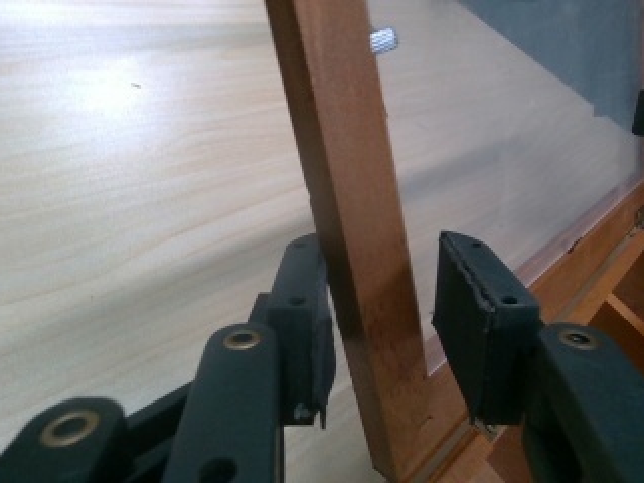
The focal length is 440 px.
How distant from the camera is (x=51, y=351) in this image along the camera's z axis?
0.478 feet

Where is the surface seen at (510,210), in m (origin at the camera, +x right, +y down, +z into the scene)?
(0.070, -0.012, 0.159)

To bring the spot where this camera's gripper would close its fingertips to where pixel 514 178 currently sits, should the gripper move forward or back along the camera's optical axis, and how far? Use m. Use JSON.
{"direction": "forward", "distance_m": 0.045}

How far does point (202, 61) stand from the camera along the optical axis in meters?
0.280

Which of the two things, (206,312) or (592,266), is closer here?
(206,312)

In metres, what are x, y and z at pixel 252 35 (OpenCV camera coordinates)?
(-0.051, -0.152, 0.323)

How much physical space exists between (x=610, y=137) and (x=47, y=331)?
0.839 feet

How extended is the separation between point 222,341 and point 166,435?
0.60 inches

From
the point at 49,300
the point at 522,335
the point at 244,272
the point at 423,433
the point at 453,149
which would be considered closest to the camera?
the point at 522,335

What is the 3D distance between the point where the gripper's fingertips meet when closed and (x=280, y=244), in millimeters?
99

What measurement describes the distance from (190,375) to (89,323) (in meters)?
0.039

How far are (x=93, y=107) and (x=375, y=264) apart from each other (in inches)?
7.82

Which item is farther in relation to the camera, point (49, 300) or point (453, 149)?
point (49, 300)

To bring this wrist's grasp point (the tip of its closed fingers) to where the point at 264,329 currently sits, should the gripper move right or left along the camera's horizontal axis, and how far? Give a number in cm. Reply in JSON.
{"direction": "left", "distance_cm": 2.4}

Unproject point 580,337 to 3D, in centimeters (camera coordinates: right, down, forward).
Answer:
(4.0, 1.5, 6.5)

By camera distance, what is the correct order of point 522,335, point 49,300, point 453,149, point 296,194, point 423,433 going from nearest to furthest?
point 522,335 < point 423,433 < point 453,149 < point 49,300 < point 296,194

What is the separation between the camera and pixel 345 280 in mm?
84

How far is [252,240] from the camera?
201 mm

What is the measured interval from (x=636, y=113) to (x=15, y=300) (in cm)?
28.7

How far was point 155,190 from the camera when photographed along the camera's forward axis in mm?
202

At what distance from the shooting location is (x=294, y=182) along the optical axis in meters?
0.236

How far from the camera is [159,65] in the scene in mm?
262

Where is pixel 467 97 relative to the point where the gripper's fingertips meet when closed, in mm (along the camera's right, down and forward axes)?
(29, -51, 16)

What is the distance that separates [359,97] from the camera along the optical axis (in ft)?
0.256

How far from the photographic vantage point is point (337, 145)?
0.249 ft

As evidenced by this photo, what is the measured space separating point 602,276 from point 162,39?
0.933ft

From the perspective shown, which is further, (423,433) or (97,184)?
(97,184)
